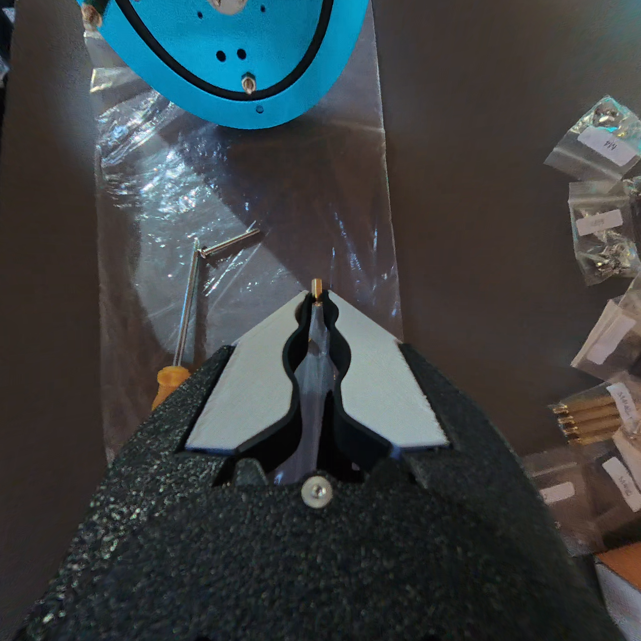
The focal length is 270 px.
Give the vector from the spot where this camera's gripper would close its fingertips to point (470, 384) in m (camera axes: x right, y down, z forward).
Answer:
(0.090, 0.053, 0.007)

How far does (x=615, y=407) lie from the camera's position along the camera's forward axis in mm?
155

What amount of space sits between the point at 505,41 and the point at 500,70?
0.77 inches

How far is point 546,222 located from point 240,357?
19.5 centimetres

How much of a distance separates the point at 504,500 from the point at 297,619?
4.3 cm

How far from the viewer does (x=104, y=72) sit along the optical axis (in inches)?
6.47

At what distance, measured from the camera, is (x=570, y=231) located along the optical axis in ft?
0.540

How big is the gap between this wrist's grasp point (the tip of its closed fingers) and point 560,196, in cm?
16.1

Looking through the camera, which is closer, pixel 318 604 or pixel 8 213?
pixel 318 604

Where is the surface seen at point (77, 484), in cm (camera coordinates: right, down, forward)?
(-13.6, 9.2, 15.1)

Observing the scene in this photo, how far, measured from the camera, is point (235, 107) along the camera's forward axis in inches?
5.55

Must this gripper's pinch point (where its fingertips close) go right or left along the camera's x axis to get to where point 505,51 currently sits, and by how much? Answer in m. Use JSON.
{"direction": "right", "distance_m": 0.118}

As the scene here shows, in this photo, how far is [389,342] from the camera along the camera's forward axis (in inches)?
3.78

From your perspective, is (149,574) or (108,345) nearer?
(149,574)

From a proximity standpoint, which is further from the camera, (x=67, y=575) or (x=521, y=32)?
(x=521, y=32)

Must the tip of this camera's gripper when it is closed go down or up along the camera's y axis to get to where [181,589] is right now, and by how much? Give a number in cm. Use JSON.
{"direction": "down", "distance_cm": 5.5}

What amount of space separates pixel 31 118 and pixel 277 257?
171mm

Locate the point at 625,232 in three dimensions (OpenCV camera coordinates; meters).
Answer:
(0.186, -0.054, 0.164)

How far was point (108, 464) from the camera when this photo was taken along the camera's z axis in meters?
0.152

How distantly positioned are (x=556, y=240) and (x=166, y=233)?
236 mm

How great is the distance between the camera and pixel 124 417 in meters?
0.153

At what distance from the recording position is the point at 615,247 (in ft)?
0.536

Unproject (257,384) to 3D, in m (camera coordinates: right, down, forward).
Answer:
(-0.019, 0.019, 0.080)

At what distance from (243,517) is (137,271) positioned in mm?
159

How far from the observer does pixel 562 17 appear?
17.1 cm
